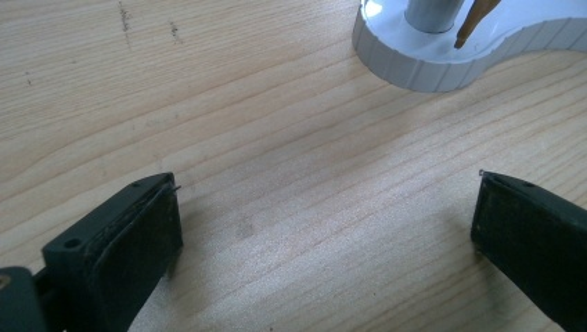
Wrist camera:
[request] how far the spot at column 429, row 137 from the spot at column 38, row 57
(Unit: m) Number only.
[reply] 0.165
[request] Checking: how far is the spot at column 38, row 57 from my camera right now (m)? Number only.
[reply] 0.128
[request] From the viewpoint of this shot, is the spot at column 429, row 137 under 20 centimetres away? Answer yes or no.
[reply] Yes.
